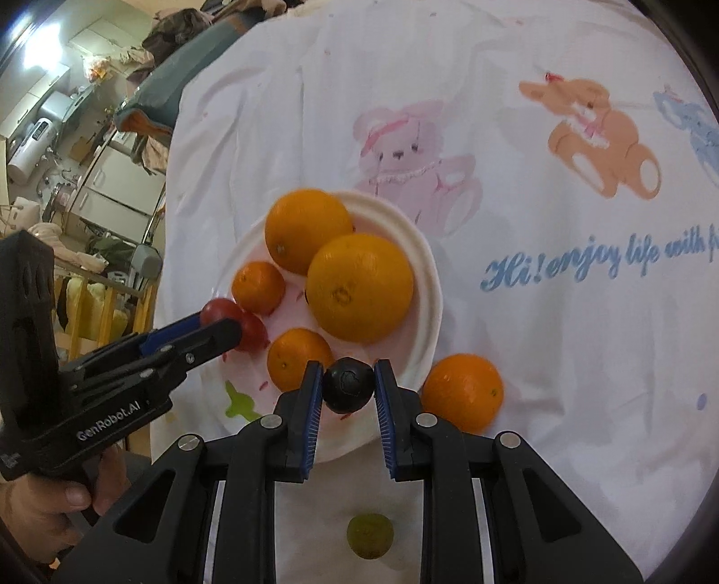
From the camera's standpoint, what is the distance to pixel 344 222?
179 mm

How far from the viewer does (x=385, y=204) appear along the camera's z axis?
0.578 ft

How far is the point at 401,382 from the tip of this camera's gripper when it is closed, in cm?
3.1

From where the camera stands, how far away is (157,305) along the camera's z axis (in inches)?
11.18

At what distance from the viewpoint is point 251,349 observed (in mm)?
206

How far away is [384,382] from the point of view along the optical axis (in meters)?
0.10

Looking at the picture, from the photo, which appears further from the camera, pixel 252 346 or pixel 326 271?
pixel 252 346

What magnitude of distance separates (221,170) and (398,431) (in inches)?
14.17

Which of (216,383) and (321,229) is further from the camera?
(216,383)

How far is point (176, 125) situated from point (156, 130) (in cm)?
4.2

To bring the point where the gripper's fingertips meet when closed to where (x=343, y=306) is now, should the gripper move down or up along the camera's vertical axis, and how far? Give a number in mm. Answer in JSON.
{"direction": "up", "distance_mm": 33}

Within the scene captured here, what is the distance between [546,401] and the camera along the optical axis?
0.11m

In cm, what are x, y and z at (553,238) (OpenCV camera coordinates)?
(11.7, -3.5, 12.3)

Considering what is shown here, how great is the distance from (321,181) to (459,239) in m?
0.13

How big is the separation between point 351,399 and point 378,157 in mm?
186

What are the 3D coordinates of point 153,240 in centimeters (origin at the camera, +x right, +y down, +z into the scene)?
(-159.7, -48.4, 182.9)

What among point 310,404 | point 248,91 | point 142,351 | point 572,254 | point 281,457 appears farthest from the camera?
point 248,91

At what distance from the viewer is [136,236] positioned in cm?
179.2

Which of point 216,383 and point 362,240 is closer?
point 362,240

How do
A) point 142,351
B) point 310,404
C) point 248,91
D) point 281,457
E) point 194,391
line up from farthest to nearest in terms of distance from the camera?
point 248,91 → point 194,391 → point 142,351 → point 310,404 → point 281,457

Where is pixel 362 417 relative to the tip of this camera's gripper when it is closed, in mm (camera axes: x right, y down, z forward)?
(7, 31, 19)

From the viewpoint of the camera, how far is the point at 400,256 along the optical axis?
148 millimetres

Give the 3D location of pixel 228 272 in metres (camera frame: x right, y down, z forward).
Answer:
(-0.109, -0.024, 0.234)

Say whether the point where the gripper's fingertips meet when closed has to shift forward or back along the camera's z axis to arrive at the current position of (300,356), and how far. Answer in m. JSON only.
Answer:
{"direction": "forward", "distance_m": 0.032}

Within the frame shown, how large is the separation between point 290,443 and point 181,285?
25.6 cm

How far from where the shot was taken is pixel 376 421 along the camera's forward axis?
0.14 m

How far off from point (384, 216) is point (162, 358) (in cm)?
15.6
